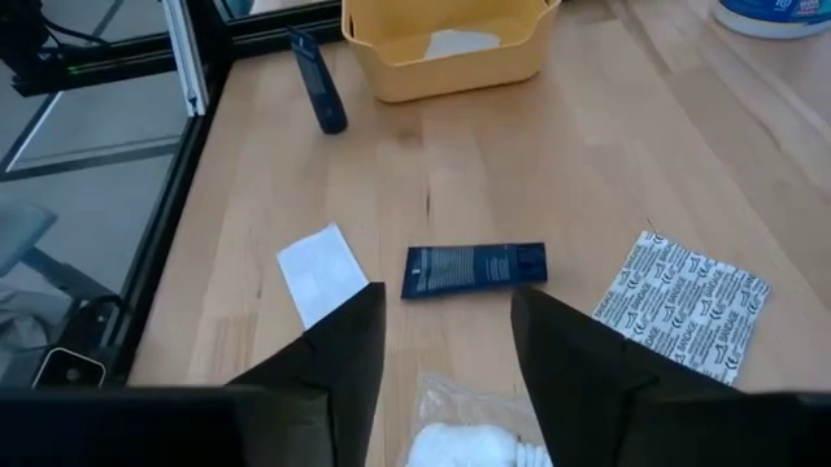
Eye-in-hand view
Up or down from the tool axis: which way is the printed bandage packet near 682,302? down
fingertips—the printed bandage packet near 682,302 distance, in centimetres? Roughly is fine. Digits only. 24
